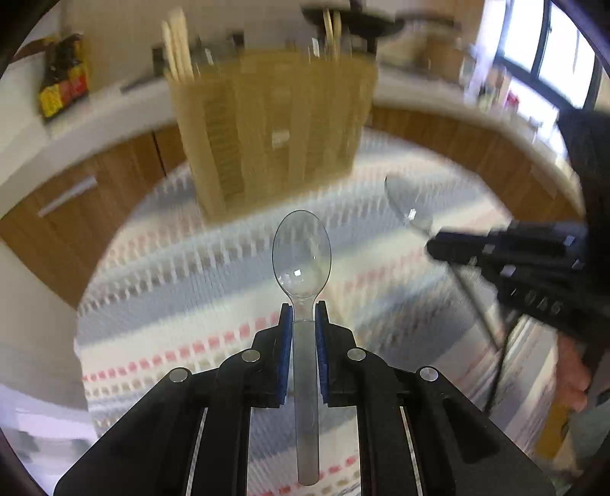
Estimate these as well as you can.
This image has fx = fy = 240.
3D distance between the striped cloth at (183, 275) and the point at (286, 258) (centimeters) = 11
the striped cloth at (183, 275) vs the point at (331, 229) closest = striped cloth at (183, 275)
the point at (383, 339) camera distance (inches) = 7
